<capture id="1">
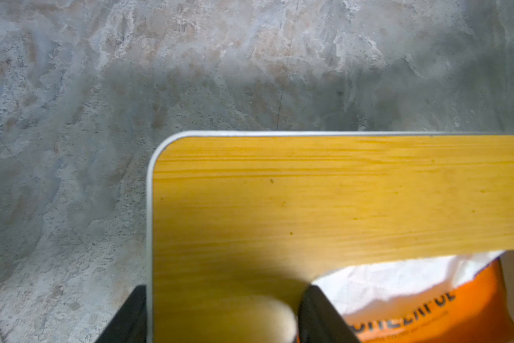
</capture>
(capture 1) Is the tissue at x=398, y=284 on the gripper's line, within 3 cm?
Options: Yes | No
No
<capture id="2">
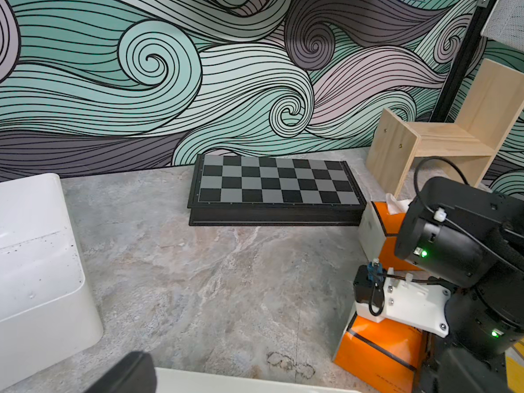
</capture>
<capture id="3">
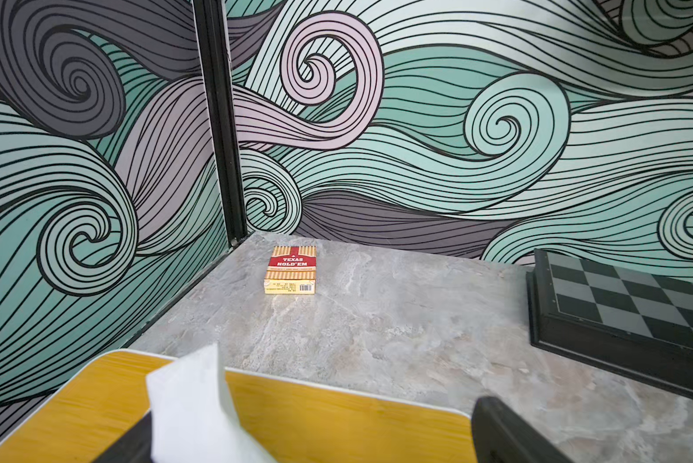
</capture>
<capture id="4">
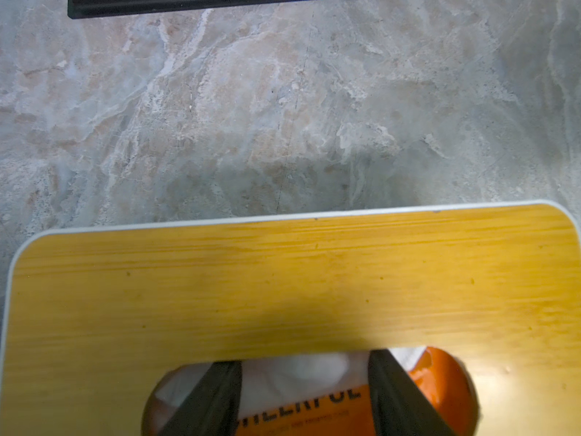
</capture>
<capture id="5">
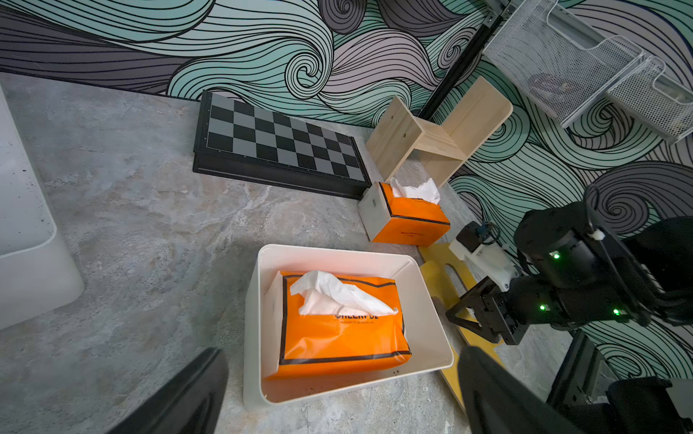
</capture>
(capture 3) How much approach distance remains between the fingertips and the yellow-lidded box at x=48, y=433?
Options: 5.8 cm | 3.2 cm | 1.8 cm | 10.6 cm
1.8 cm
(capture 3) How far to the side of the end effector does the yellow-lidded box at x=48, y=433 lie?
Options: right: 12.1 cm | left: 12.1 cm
left: 12.1 cm
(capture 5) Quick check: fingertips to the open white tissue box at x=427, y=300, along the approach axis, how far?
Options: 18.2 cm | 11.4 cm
18.2 cm
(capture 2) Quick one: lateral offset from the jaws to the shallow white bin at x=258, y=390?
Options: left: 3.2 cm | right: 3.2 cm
left: 3.2 cm
